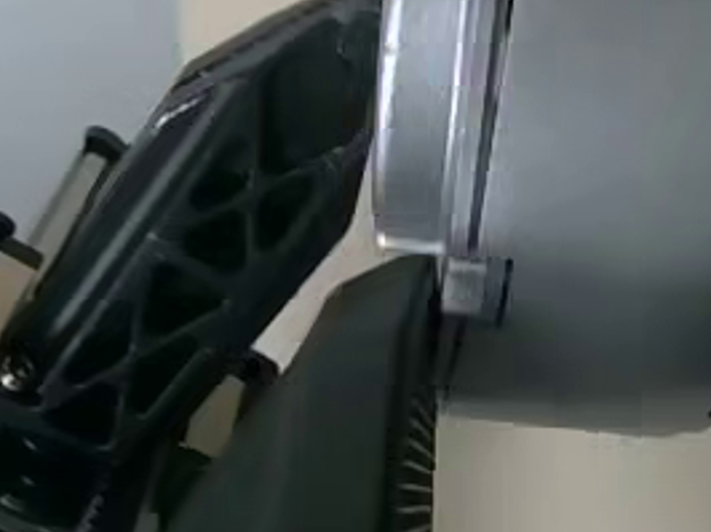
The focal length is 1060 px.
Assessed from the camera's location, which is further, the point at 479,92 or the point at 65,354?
the point at 65,354

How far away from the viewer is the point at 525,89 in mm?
73

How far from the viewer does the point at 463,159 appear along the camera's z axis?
7.6 cm

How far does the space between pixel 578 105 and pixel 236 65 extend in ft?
0.225

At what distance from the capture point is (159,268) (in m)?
0.138

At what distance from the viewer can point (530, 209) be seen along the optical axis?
0.076 meters

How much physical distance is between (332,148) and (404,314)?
0.200 feet

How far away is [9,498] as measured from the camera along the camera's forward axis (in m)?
0.154

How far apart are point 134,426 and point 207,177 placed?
0.127ft

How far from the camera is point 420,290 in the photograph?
0.082 meters

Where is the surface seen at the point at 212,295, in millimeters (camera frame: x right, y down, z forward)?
(-18, 4, 140)

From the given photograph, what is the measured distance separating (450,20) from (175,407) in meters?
0.089

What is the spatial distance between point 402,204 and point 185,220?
57 millimetres

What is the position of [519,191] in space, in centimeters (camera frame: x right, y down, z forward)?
(1.2, -0.5, 7.5)

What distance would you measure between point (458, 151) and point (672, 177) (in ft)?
0.050

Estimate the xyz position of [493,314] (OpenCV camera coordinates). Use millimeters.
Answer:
(11, 4, 81)

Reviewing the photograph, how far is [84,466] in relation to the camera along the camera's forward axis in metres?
0.152

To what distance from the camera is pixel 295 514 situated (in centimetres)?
6.4

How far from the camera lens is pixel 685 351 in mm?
80
